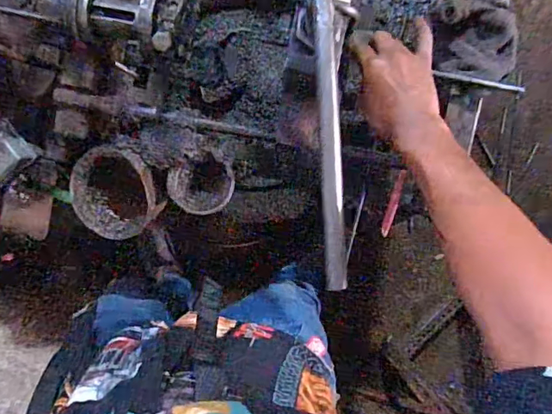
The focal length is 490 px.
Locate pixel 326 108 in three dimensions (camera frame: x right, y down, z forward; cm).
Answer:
(4.2, -8.2, 40.3)

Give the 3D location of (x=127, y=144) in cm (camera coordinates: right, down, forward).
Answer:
(-19.4, -8.1, 63.4)

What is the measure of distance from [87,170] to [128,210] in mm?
80

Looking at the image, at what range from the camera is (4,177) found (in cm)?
69.8

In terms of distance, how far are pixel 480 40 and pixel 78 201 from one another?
0.55 meters

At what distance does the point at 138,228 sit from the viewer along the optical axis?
2.273 ft

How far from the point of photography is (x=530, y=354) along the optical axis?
321mm

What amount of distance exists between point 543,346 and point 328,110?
0.23 metres

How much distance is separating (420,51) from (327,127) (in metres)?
0.18

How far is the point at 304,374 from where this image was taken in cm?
49.6

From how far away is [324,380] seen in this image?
0.51 m

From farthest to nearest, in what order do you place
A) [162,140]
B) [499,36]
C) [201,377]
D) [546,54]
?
[546,54], [162,140], [499,36], [201,377]

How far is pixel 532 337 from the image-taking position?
322 millimetres

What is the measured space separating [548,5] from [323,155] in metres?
1.20

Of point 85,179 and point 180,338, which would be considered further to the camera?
point 85,179

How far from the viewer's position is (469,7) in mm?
557

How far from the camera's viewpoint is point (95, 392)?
1.368 ft

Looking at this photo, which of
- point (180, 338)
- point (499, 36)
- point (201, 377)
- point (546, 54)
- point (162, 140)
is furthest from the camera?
point (546, 54)

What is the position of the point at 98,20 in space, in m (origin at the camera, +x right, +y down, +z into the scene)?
(-0.214, -0.225, 0.584)

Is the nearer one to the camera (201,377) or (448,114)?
(201,377)

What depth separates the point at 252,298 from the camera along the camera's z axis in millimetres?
714

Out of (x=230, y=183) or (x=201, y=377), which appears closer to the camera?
(x=201, y=377)

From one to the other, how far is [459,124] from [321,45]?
0.27 metres
